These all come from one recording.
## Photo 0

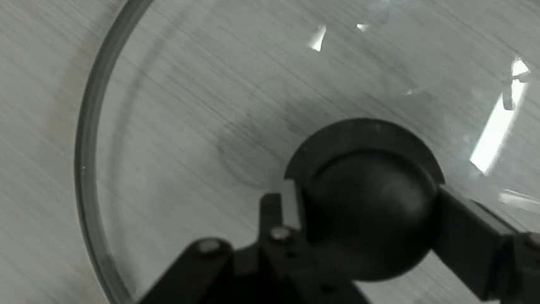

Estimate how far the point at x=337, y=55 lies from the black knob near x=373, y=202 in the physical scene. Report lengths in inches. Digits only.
3.6

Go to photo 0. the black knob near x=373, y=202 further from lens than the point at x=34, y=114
No

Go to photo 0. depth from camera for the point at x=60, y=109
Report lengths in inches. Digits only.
10.1

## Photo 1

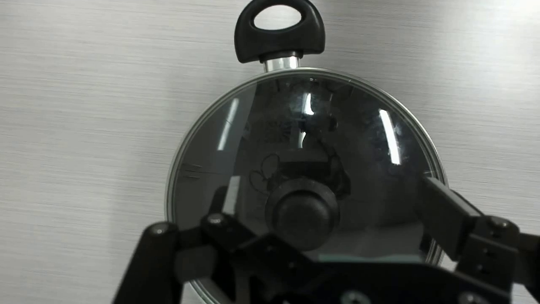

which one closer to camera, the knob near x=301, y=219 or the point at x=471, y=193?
knob near x=301, y=219

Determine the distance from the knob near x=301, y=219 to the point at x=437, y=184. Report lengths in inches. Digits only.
4.0

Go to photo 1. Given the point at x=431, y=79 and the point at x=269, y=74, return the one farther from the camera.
point at x=431, y=79

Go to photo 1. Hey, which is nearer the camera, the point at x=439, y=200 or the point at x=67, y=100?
point at x=439, y=200

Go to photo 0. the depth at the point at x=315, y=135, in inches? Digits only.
6.9

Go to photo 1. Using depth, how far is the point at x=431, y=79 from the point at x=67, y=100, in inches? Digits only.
18.1

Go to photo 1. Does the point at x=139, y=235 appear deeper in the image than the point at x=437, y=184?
Yes

